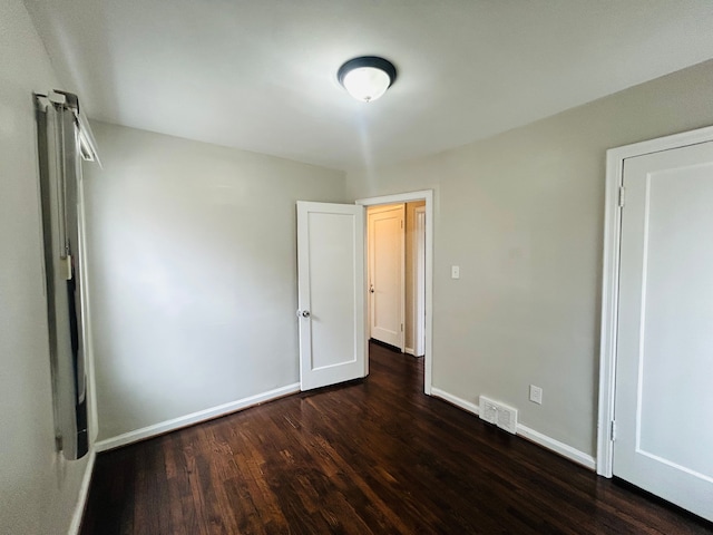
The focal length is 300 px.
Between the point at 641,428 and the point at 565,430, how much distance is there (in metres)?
0.44

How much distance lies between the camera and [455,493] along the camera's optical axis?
1837 mm

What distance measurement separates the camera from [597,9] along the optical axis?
3.92ft

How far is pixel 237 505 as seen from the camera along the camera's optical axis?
69.7 inches

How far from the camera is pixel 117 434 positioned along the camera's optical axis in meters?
2.30

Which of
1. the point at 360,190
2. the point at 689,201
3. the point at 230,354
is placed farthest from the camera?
the point at 360,190

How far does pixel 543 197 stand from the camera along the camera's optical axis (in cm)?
220

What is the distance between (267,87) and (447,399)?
2954 millimetres

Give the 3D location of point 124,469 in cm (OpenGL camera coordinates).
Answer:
(-159, -138, -208)

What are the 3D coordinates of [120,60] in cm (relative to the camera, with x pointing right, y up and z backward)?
(-116, 102, -150)

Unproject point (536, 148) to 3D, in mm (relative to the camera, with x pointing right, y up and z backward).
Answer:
(1322, 872, -2232)

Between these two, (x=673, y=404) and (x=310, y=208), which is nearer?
(x=673, y=404)

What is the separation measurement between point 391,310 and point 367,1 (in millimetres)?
3837

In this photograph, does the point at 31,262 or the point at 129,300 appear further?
the point at 129,300

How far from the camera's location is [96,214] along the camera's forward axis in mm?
2172

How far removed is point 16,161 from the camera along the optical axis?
1.03 metres

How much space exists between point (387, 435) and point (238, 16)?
2.74 meters

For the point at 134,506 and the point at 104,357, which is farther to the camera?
the point at 104,357

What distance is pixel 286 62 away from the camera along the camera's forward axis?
59.7 inches

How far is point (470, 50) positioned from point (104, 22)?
1.59 meters

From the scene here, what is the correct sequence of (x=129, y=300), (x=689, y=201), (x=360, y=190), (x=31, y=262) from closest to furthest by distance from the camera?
(x=31, y=262)
(x=689, y=201)
(x=129, y=300)
(x=360, y=190)

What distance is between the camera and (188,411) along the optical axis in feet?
8.57

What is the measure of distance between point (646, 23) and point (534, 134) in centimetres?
97
